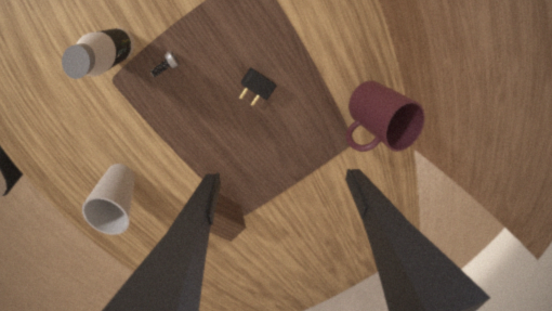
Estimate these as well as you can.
How far to the side of the end effector does the block lie?
Answer:
66 mm left
Am I closer to the bottle or to the mug located at x=378, y=113?
Answer:
the bottle
Should the end effector go left or right so it's aligned with the cup located at x=116, y=193?
Answer:
left
Which side of the fingers is the charger on, and how far over?
Answer:
20 mm left
The charger — depth?
Answer:
roughly 325 mm
How much reach is still needed along the approach axis to get level with the cup located at x=116, y=193?
Answer:
roughly 100 mm
Need to align with the bolt: what's my horizontal and vertical correction?
Answer:
131 mm left; 32 mm up
How much reach is still needed along the approach axis to get level with the block?
Answer:
roughly 144 mm
